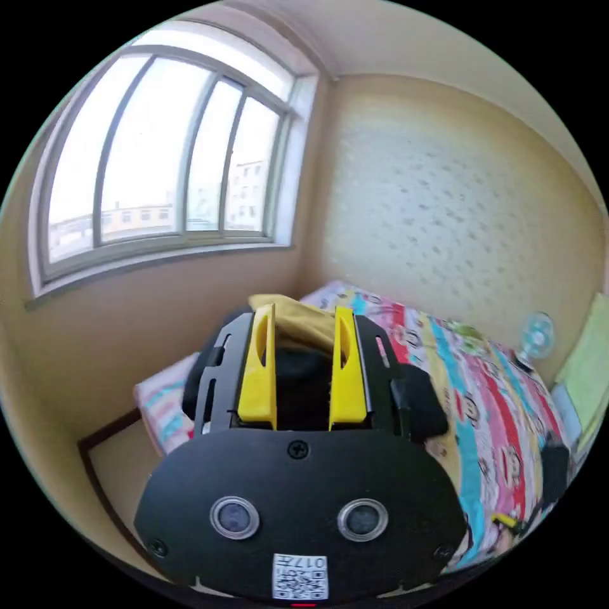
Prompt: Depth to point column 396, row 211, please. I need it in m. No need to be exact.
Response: 1.3

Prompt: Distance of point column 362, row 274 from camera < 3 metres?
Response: Yes

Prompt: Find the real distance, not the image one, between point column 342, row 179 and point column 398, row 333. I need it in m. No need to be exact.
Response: 1.5

